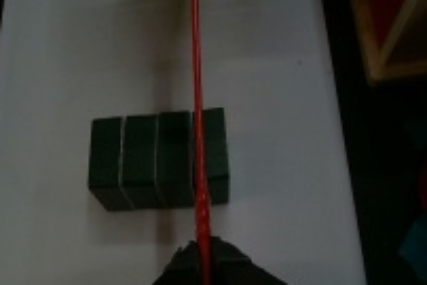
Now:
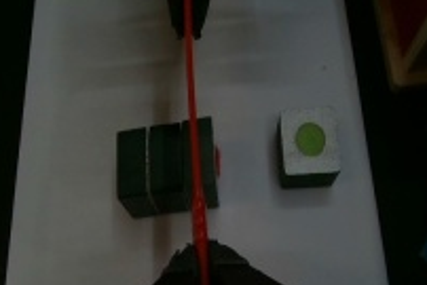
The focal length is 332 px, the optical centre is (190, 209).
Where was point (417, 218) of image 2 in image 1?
[395, 215]
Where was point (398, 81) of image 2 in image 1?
[375, 75]
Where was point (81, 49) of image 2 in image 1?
[53, 44]
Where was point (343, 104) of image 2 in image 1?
[320, 99]
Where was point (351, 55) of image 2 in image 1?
[329, 50]
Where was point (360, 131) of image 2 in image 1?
[337, 127]
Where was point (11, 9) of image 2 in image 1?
out of view
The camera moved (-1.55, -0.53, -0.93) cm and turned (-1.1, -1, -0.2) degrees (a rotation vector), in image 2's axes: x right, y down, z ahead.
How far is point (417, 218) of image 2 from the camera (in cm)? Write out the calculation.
Match in image 1: (395, 215)
Lens distortion: small
With the camera's turn undone = (395, 215) rotated by (1.1, 1, 0.2) degrees = (403, 209)
Parallax in x = 403 - 417 = -14 px
Pixels from centre = 403 - 190 = 213 px
Depth = (focal length * move right - pixels from centre * move ahead) / parallax = (332 * (-1.55) - 213 * (-0.93)) / (-14) = (-514.6 - (-198.09)) / (-14) = -316.51 / (-14) = 22.6 cm
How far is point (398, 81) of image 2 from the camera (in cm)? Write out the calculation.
Match in image 1: (375, 75)
Lens distortion: small, but non-square pixels can throw off triangulation
Depth: about 23.7 cm
